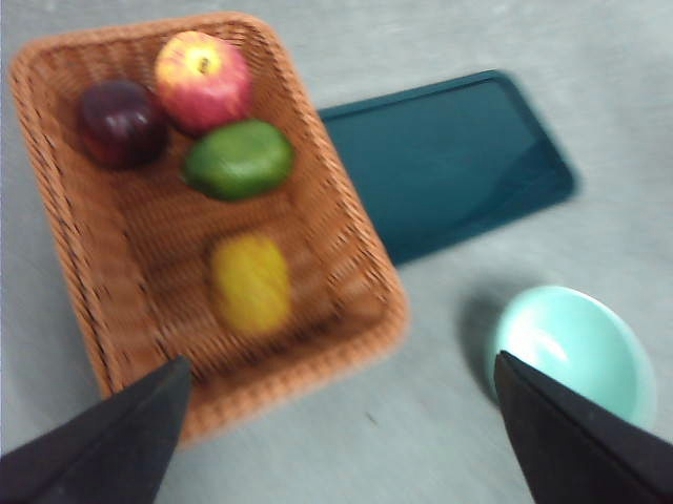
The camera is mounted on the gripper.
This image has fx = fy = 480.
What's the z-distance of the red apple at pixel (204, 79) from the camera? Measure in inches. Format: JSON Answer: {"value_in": 13.5}
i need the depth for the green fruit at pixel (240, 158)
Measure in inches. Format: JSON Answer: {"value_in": 13.5}
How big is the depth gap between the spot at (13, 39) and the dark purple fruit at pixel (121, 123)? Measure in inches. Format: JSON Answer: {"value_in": 3.0}
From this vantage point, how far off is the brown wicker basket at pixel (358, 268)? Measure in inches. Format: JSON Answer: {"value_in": 13.8}
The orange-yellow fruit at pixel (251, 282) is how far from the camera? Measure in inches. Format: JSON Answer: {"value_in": 12.4}
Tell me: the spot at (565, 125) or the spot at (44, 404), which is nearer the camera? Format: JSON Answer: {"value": "spot at (44, 404)"}
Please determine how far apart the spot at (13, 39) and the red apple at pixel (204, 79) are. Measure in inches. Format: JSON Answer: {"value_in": 7.9}
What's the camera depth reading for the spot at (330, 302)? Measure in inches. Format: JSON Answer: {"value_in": 14.7}
